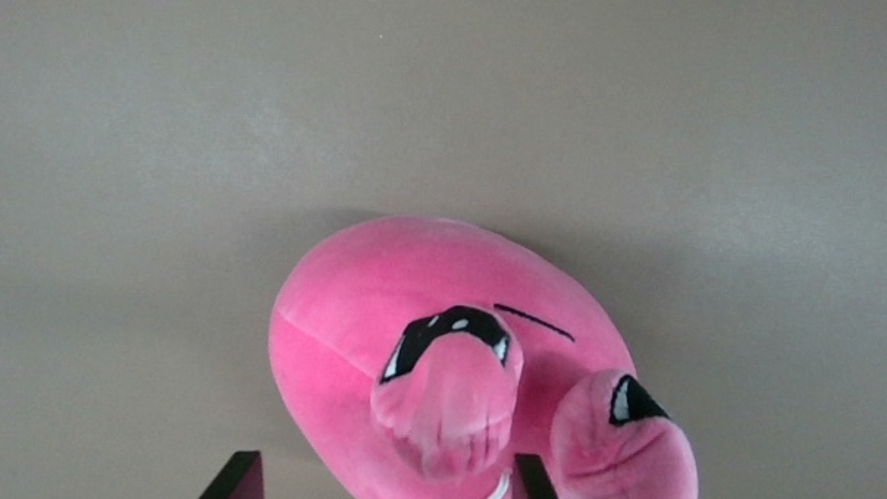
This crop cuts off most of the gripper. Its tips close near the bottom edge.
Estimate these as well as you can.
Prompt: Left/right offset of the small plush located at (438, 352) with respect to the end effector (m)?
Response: Right 0.015 m.

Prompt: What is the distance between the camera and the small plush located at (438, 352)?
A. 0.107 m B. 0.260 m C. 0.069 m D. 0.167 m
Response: D

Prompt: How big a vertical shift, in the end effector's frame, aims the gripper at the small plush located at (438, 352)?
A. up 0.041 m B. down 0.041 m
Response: A

